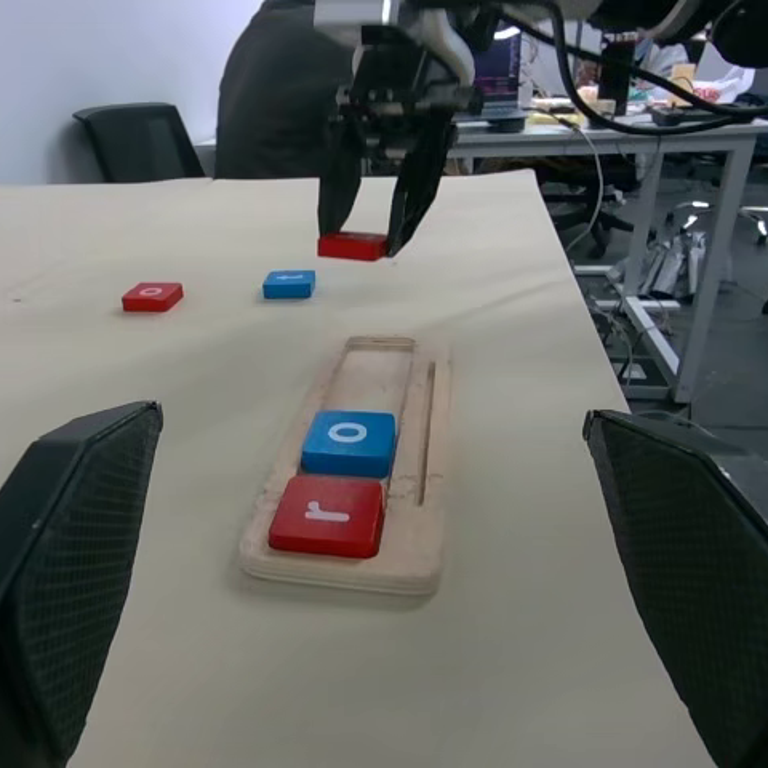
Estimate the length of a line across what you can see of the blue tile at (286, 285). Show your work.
Real size: about 3.3 cm
Edge pixels: (263, 285), (314, 285)
Apparent size = 314 - 263 = 51 px
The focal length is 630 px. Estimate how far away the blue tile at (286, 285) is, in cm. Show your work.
Depth = focal length * real size / apparent size = 630 * 3.3 / 51 = 40.8 cm
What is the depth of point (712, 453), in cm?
7.2
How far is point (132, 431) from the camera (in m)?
0.09
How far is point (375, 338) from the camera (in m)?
0.33
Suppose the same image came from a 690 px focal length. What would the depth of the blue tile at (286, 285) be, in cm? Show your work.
Depth = focal length * real size / apparent size = 690 * 3.3 / 51 = 44.6 cm
